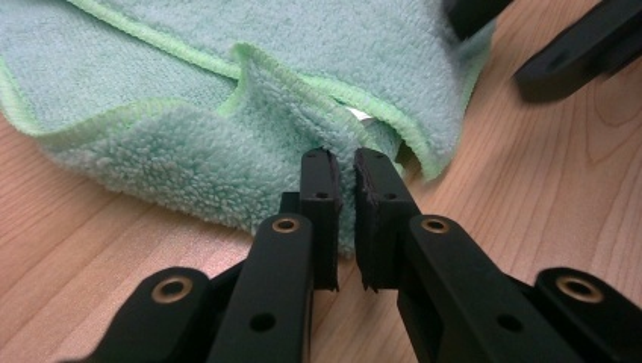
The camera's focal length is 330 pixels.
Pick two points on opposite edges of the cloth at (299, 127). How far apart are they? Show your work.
Actual size: about 13.4 cm
Opposite edges: (15, 127), (459, 127)
Apparent size = 459 - 15 = 444 px
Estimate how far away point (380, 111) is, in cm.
10.4
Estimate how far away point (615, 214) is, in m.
0.128
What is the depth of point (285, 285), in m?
0.057
